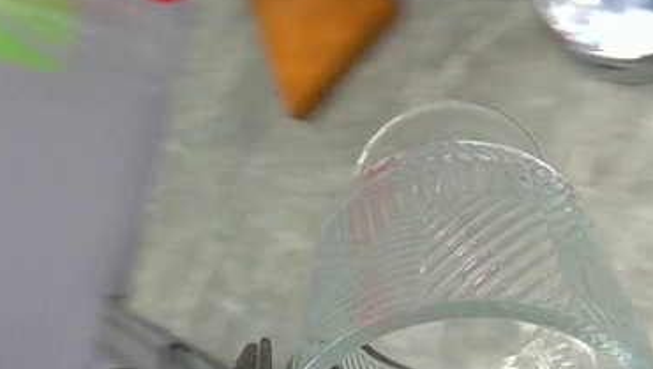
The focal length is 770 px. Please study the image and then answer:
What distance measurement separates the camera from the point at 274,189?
63.9 cm

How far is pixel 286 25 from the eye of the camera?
2.083ft

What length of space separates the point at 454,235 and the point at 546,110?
1.098 feet

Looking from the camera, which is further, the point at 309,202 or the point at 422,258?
the point at 309,202

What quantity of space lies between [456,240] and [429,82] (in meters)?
0.404

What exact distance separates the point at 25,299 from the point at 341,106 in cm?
41.0

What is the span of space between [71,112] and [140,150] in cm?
8.4

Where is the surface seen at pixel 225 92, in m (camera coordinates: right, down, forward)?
(-0.095, -0.084, 0.730)

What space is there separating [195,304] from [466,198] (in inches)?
22.94

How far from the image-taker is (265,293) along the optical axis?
0.623 m

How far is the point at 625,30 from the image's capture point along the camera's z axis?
15.85 inches

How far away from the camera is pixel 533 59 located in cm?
46.8

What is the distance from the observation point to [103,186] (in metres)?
0.812

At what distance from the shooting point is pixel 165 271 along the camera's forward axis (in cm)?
75.4

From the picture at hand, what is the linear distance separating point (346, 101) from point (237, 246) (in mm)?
167

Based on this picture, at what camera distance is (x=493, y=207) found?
145 millimetres

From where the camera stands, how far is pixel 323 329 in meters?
0.127

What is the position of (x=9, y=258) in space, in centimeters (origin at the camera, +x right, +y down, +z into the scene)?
(-31.9, 7.5, 76.3)

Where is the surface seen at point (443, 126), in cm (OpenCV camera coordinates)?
(7.7, -3.7, 51.1)
